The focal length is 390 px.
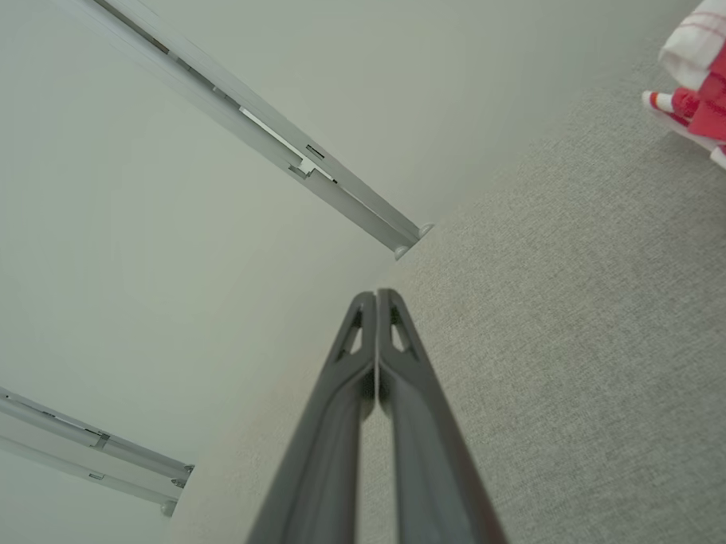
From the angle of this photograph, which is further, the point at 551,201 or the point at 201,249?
the point at 201,249

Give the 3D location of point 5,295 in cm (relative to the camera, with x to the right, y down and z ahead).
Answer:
(-83.2, 5.6, 88.7)

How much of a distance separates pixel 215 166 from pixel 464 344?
61.6cm

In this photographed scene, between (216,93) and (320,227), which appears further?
(320,227)

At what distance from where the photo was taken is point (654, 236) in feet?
0.659

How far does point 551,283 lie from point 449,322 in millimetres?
82

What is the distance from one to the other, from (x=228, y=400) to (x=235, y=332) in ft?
0.826

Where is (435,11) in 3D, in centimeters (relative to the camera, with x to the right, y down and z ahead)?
(10.8, -38.6, 57.2)

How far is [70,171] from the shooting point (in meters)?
0.728

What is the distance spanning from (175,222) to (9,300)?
498 mm

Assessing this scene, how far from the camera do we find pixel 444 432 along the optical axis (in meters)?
0.065

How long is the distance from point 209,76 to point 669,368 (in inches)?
27.57

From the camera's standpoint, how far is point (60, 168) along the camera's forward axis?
0.725 m

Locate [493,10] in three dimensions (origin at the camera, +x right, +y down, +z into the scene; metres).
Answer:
(0.193, -0.387, 0.570)

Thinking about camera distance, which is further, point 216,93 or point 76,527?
point 76,527

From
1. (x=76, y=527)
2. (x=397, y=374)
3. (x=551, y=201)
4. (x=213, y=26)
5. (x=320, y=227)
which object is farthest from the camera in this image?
(x=76, y=527)

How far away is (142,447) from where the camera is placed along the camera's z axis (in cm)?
118.8

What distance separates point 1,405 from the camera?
103.2 cm

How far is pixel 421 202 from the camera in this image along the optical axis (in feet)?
2.426

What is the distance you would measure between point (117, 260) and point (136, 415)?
1.725 ft

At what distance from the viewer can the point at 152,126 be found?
682 millimetres

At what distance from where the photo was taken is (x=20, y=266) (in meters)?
0.844

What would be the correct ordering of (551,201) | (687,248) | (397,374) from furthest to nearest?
(551,201), (687,248), (397,374)
